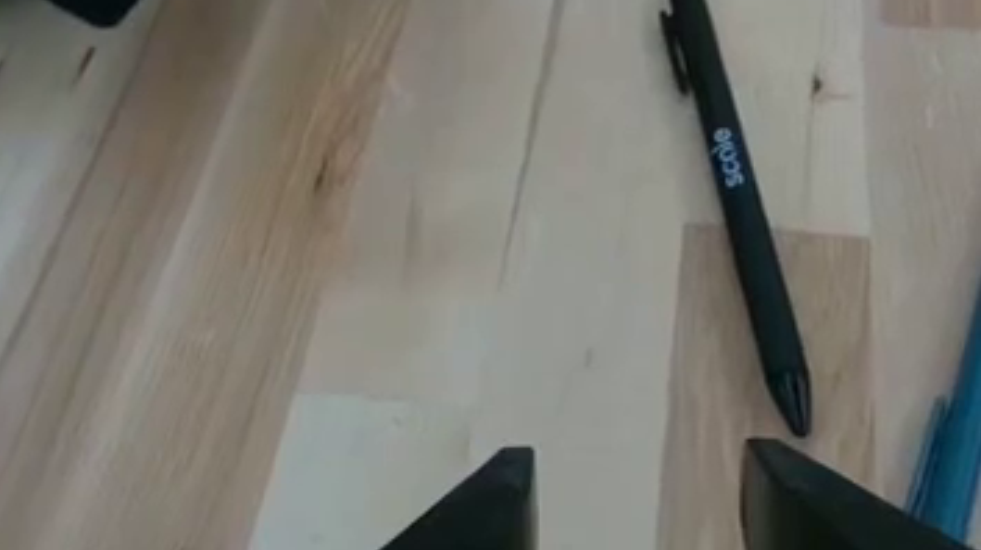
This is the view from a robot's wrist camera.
(1) Putting the blue pen at (960, 431) into the spot the black pen at (687, 23) currently occupies means moving it which way in the image, left or right?
Solution: Left.
(2) Would moving the blue pen at (960, 431) a bit to the left, as the camera sees it, bring it sideways closer to the black pen at (687, 23)?
Solution: Yes.
